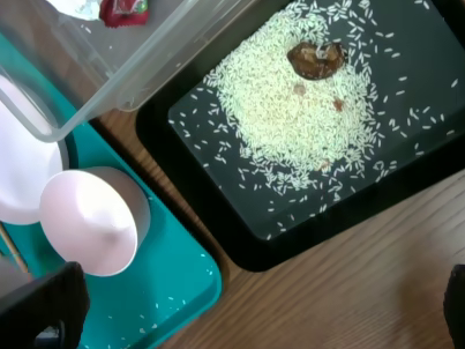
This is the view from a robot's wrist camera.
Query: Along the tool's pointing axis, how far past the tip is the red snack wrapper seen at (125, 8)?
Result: 266 mm
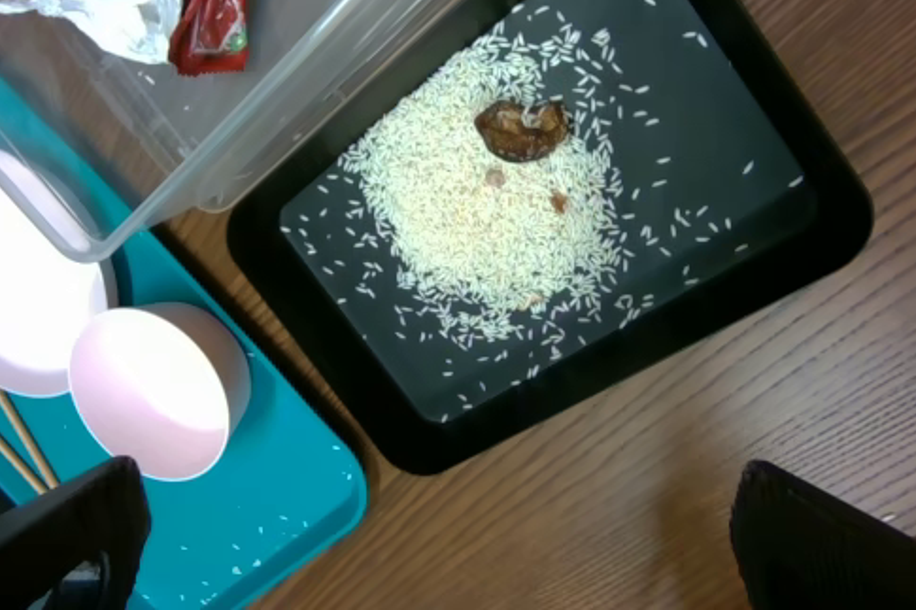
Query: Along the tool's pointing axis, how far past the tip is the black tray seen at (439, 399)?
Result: 237 mm
